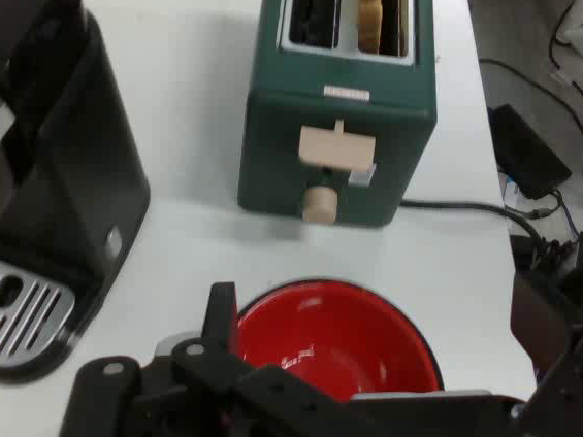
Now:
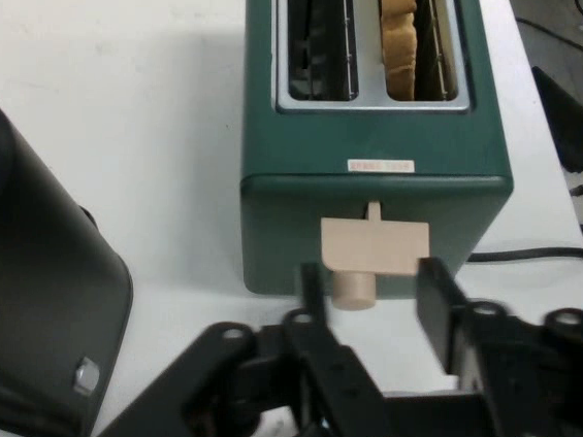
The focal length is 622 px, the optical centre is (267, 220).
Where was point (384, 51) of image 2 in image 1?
[359, 20]
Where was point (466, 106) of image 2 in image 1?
[412, 63]
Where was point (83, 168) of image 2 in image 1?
hidden
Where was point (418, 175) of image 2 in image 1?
[372, 103]
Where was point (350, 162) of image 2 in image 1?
[326, 87]
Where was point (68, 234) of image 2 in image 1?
[119, 123]
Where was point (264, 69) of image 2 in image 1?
[273, 22]
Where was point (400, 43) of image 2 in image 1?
[371, 15]
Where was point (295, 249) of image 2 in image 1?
[280, 162]
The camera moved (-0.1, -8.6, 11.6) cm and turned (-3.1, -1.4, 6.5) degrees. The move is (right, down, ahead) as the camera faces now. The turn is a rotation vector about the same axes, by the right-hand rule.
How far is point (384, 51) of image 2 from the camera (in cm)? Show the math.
Same point in image 1: (359, 20)
Lens distortion: small
Without the rotation = (359, 20) rotated by (3.1, 1.4, -6.5) degrees = (351, -29)
Shift in y = -29 - 51 = -80 px
Pixels from centre = -29 - 220 = -249 px
Depth = (focal length × move down - pixels from centre × move ahead) / shift = (622 × (-8.6) - (-249) × 11.6) / (-80) = (-5349.2 - (-2888.4)) / (-80) = -2460.8 / (-80) = 30.8 cm
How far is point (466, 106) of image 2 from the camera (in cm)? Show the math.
Same point in image 1: (412, 63)
Lens distortion: small
Without the rotation = (412, 63) rotated by (3.1, 1.4, -6.5) degrees = (409, 9)
Shift in y = 9 - 106 = -97 px
Pixels from centre = 9 - 220 = -211 px
Depth = (focal length × move down - pixels from centre × move ahead) / shift = (622 × (-8.6) - (-211) × 11.6) / (-97) = (-5349.2 - (-2447.6)) / (-97) = -2901.6 / (-97) = 29.9 cm
